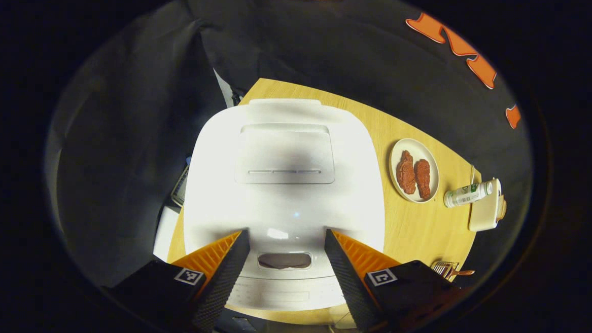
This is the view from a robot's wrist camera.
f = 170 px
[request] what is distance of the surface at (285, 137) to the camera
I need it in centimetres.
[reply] 19.2cm.
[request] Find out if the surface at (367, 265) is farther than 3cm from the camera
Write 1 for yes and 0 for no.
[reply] 1
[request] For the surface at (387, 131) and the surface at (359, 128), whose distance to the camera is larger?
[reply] The surface at (387, 131).
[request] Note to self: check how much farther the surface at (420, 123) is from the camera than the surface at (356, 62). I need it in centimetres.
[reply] 8.5cm.
